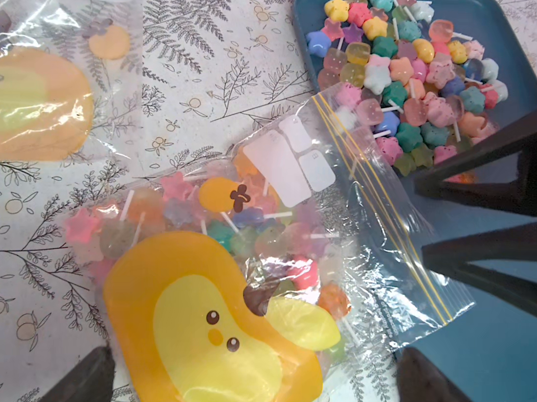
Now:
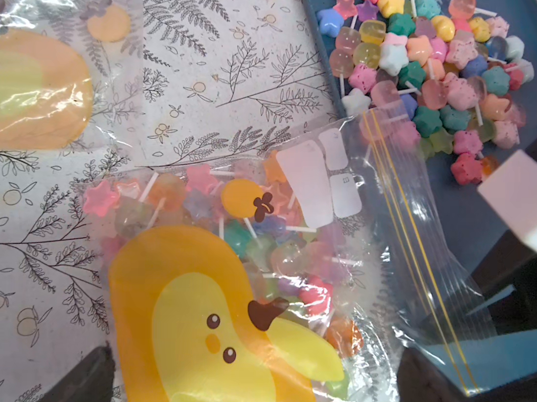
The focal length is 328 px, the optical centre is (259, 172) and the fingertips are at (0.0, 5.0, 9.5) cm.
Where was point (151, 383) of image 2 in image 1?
[160, 382]
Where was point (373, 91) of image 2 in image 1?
[359, 109]
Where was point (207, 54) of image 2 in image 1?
[202, 72]
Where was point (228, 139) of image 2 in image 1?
[222, 153]
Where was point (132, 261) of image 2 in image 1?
[126, 273]
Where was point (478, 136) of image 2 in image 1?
[456, 151]
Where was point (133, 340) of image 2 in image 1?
[134, 344]
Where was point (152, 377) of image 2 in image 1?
[160, 376]
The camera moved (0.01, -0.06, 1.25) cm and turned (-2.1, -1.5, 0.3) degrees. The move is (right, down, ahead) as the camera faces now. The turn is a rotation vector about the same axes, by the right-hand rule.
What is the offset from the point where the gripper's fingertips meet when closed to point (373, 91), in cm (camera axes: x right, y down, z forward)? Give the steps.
Same point in image 1: (359, 109)
Lens distortion: small
Corrected for the turn = (359, 109) rotated by (2.1, 1.5, -0.3) degrees = (369, 95)
Shift in x = 369 − 373 = -4 px, too small to triangulate
Depth ≈ 24.9 cm
Right of the camera ≈ 8.7 cm
Down from the camera ≈ -5.8 cm
From the fingertips = (right, down, depth) − fingertips = (8.7, -5.8, 24.9) − (0.0, 5.0, 9.5) = (8.7, -10.8, 15.4) cm
Would closing now pinch that exact spot? no
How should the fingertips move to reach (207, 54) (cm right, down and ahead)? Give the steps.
Same point in image 1: (202, 72)
Lens distortion: small
Corrected for the turn = (202, 72) rotated by (2.1, 1.5, -0.3) degrees = (210, 59)
Shift in y = 59 − 54 = 5 px, too small to triangulate
Depth ≈ 24.6 cm
Right of the camera ≈ -3.9 cm
Down from the camera ≈ -8.3 cm
From the fingertips = (right, down, depth) − fingertips = (-3.9, -8.3, 24.6) − (0.0, 5.0, 9.5) = (-3.9, -13.3, 15.1) cm
Would closing now pinch that exact spot? no
